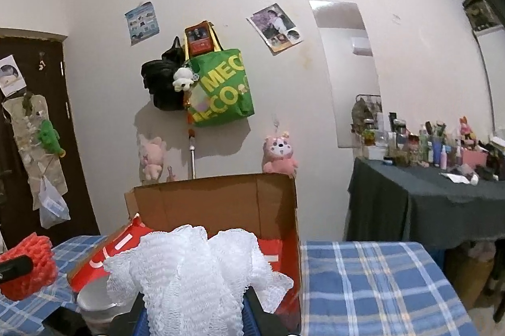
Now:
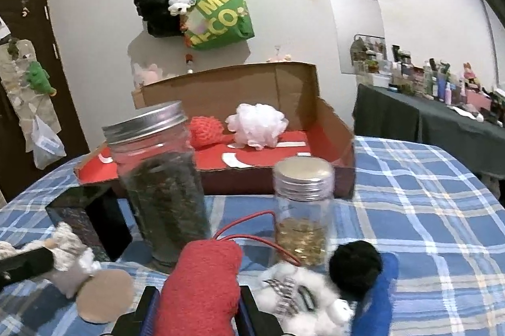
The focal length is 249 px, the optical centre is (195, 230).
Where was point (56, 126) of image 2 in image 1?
[63, 187]
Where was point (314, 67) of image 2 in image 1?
[293, 178]
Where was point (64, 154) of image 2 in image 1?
[68, 217]
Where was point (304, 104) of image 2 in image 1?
[283, 213]
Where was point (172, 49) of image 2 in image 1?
[175, 123]
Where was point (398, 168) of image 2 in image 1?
[361, 288]
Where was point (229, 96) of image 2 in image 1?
[213, 203]
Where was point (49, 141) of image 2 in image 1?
[55, 203]
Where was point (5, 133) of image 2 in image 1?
[14, 188]
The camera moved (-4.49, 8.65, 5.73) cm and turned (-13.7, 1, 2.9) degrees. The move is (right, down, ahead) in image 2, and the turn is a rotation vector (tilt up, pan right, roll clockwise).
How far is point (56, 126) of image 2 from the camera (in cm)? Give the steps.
In image 1: (63, 187)
Lens distortion: too large to triangulate
Depth by eye ≈ 137.2 cm
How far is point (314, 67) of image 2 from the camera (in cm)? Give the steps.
In image 1: (293, 178)
Lens distortion: too large to triangulate
Depth by eye ≈ 32.4 cm
